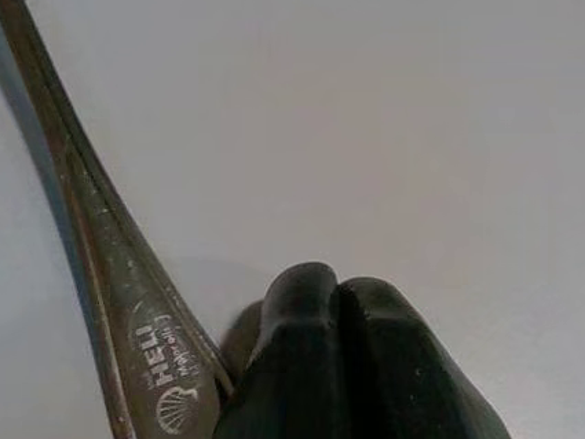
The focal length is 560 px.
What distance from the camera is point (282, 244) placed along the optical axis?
0.12 metres

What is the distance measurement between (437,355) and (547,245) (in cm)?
7.0

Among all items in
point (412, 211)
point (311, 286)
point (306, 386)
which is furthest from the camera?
point (412, 211)

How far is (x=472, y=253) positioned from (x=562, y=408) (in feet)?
0.12

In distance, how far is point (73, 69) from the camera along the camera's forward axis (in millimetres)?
126

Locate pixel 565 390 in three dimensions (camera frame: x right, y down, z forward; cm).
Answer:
(5.3, 3.3, 10.7)

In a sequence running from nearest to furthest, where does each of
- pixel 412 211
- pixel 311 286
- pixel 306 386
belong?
1. pixel 306 386
2. pixel 311 286
3. pixel 412 211

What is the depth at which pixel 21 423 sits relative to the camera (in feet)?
0.29

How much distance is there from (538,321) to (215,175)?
7.5cm

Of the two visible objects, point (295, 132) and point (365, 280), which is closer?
point (365, 280)

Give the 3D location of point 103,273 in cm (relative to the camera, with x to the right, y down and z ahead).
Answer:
(-3.4, 1.0, 9.8)

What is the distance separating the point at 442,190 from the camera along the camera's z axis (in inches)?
5.13

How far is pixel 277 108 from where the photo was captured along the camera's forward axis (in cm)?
13.4

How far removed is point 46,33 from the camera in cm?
13.0

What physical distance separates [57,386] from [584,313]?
4.17 inches

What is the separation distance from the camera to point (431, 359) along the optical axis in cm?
6.8

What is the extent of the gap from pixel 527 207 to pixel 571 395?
0.148ft

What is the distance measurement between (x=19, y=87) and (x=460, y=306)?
105mm

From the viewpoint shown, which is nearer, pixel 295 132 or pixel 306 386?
pixel 306 386

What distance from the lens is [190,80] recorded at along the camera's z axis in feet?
0.43

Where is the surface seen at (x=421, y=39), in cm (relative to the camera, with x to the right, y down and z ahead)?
(3.6, -5.0, 15.8)

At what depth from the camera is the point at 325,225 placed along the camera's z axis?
0.12 meters
